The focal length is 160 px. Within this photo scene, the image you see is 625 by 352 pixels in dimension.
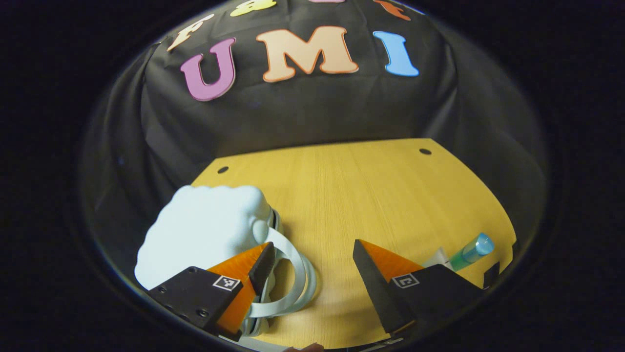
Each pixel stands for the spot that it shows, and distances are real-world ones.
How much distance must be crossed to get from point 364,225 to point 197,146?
31.72 inches

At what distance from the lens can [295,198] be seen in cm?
40.3

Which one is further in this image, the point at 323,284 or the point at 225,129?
the point at 225,129

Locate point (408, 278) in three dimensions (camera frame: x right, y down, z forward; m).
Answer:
(0.058, 0.067, 0.061)

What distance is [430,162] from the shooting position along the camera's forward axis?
44.1cm

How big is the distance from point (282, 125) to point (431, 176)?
577mm

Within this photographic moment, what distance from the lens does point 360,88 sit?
48.0 cm

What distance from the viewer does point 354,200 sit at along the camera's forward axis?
0.37 meters

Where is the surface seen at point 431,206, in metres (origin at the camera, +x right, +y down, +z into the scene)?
(0.299, 0.078, 0.303)

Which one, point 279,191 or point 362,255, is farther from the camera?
point 279,191

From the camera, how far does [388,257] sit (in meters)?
0.10

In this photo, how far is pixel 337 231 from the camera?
305 mm

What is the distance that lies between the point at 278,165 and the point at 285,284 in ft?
1.43

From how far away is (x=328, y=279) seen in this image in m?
0.22

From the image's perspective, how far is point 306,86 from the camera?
0.47 metres

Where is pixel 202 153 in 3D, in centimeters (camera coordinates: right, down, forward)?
(-55.6, -14.9, 64.2)

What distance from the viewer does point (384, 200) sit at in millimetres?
353

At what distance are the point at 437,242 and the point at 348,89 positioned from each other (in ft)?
1.99

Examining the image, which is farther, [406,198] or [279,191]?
[279,191]

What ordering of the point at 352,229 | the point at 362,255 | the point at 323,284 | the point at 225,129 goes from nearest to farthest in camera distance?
1. the point at 362,255
2. the point at 323,284
3. the point at 352,229
4. the point at 225,129

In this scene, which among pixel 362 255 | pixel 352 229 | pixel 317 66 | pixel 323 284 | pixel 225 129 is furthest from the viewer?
pixel 225 129

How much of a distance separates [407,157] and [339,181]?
28.8 cm

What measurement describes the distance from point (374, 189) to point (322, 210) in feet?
0.50
